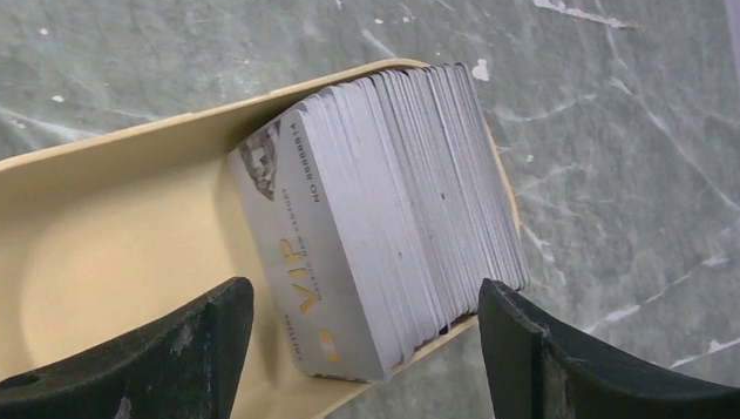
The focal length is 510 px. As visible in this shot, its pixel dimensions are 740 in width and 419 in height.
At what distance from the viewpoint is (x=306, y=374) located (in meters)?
0.19

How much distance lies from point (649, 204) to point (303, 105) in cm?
26.3

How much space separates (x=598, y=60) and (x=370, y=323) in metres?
0.25

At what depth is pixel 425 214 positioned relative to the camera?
0.17 meters

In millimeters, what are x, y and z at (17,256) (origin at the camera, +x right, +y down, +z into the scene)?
(-109, 15, 158)

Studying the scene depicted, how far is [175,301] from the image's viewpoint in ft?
0.58

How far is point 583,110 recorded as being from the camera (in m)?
0.30

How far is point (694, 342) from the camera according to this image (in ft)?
1.07

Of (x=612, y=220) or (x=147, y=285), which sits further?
(x=612, y=220)

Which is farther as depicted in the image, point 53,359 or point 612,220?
point 612,220

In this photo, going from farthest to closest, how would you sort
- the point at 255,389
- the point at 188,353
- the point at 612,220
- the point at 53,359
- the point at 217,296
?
the point at 612,220 → the point at 255,389 → the point at 53,359 → the point at 217,296 → the point at 188,353

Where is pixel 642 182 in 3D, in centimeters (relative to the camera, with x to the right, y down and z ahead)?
(17.5, -1.7, 32.1)

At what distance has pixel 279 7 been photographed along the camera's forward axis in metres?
0.22

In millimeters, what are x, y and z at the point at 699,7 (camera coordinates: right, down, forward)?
(252, -154, 385)

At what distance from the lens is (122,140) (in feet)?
0.46

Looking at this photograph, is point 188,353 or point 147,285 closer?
point 188,353

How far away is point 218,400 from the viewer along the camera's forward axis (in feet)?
0.39

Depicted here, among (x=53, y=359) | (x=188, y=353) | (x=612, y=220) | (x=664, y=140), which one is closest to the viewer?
(x=188, y=353)

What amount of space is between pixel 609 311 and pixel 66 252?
0.894 ft

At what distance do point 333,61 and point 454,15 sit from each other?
3.10 inches

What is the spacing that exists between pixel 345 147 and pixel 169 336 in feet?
0.26

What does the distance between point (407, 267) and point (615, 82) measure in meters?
0.24

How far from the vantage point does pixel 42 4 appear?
0.576 ft
